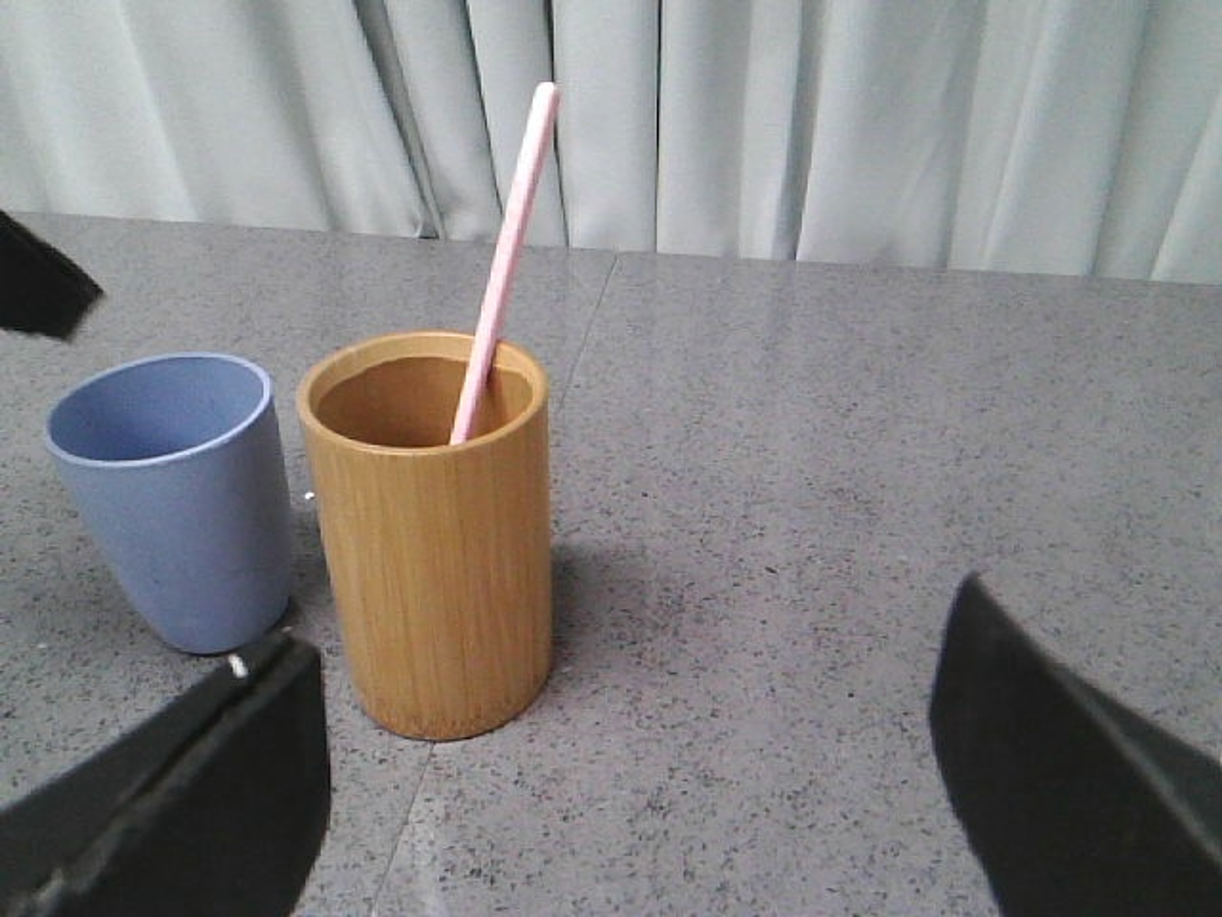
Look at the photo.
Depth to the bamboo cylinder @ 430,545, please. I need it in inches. approx. 11.8 inches
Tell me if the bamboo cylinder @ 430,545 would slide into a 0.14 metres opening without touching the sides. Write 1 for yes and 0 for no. 1
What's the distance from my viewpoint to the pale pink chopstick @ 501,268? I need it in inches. approx. 12.8 inches
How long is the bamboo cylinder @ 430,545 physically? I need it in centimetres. approx. 14.9 centimetres
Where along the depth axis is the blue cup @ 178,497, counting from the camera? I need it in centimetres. approx. 33.1 centimetres
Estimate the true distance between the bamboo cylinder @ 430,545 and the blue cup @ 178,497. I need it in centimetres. approx. 9.9 centimetres
